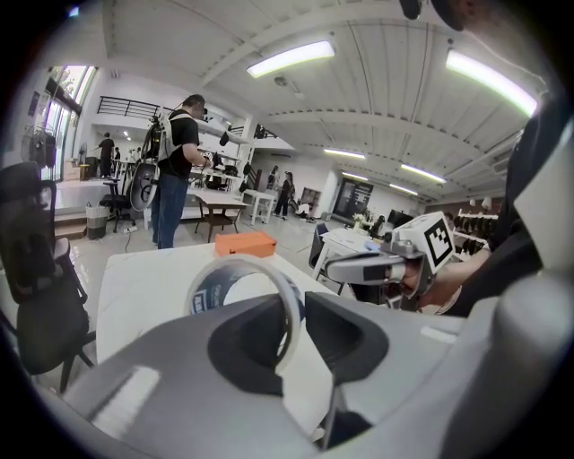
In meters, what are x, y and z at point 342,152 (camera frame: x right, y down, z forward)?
(1.506, -2.142, 3.359)

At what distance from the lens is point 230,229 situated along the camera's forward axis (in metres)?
2.565

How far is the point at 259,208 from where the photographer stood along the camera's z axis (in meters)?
3.678

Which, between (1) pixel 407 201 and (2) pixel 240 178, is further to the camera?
(1) pixel 407 201

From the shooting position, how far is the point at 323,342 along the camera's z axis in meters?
0.080

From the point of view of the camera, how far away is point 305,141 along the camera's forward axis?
13.821ft

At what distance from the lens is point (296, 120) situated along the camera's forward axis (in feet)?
8.939

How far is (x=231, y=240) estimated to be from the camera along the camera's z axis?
0.542 meters

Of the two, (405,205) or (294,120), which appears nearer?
(294,120)

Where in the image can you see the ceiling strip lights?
(291, 58)

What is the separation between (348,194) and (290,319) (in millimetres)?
6219

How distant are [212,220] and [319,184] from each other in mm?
4409

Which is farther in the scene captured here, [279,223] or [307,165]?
[307,165]

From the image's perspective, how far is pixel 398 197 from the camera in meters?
4.761

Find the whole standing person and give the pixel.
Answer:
[175,171]

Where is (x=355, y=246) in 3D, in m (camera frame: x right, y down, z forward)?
(0.548, 0.148, 1.032)

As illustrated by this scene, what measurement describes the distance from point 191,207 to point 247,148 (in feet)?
6.239

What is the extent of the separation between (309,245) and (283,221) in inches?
56.31

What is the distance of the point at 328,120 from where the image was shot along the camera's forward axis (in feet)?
7.657
